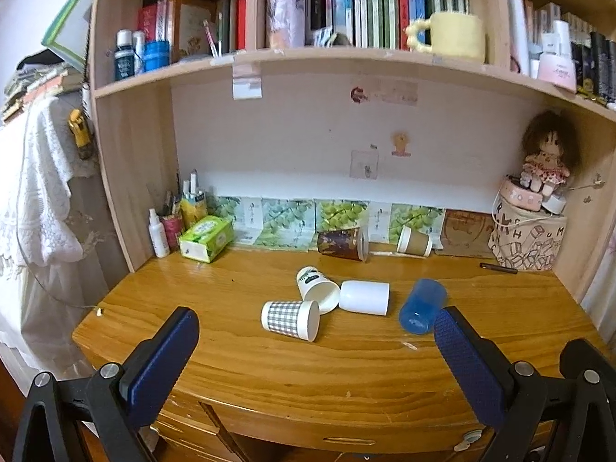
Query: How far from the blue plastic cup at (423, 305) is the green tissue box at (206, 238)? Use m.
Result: 0.50 meters
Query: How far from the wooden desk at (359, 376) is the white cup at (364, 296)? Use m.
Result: 0.15 meters
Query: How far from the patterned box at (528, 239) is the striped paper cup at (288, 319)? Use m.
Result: 0.60 meters
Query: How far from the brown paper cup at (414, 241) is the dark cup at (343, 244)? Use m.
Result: 0.18 meters
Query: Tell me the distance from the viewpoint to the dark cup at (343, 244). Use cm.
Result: 64 centimeters
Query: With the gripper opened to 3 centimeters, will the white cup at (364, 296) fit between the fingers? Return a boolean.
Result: false
